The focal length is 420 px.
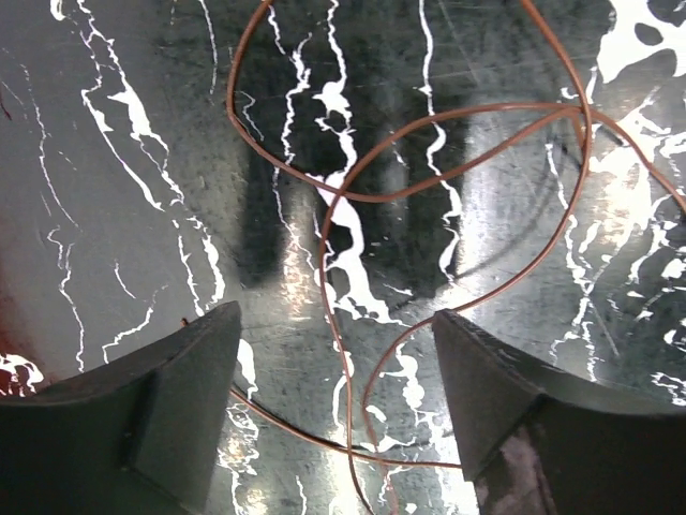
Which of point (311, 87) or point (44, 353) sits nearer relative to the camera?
point (311, 87)

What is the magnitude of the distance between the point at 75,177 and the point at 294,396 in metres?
0.121

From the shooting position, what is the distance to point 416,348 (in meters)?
0.171

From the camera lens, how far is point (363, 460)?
201mm

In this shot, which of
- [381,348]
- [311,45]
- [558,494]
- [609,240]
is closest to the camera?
[558,494]

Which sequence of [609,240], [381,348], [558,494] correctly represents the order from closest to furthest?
[558,494], [609,240], [381,348]

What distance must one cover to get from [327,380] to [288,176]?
8.9 centimetres

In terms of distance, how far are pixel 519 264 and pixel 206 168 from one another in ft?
0.383

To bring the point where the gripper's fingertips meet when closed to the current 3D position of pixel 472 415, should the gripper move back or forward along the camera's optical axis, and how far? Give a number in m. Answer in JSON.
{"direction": "back", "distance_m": 0.048}

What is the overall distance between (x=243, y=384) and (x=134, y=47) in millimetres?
134

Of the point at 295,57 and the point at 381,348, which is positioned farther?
the point at 381,348

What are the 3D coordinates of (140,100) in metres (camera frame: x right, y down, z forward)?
(-0.066, -0.052, 0.134)

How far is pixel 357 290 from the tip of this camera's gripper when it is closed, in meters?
0.016

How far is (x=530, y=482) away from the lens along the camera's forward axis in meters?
0.072

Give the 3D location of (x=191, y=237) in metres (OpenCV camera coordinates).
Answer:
(-0.057, -0.009, 0.154)

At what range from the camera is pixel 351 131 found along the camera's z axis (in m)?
0.136

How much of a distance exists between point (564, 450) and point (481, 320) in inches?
4.18

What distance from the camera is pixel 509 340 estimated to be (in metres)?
0.167

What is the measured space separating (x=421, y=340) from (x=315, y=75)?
106 millimetres

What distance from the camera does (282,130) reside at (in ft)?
0.447

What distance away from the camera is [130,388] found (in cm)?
7.1

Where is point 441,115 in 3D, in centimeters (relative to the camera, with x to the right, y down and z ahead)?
(3.1, -4.6, 13.2)

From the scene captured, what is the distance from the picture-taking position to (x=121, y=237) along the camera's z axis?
15.5cm

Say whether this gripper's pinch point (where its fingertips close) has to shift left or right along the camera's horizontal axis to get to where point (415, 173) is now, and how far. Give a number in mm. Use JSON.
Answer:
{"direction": "right", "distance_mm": 26}

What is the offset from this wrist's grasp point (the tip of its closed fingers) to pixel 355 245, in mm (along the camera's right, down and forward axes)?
(6, -25, 3)

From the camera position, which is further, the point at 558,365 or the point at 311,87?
the point at 558,365

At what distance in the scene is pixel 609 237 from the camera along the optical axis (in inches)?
5.79
